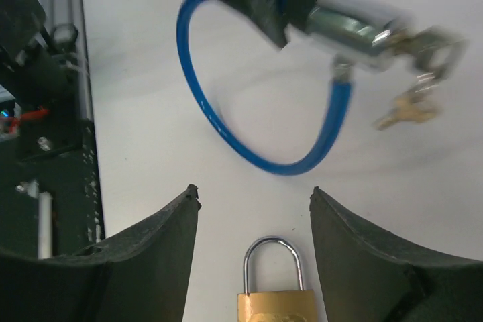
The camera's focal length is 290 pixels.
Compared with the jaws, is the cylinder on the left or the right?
right

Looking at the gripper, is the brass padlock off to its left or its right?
right

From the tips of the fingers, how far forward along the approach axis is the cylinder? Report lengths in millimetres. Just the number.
41

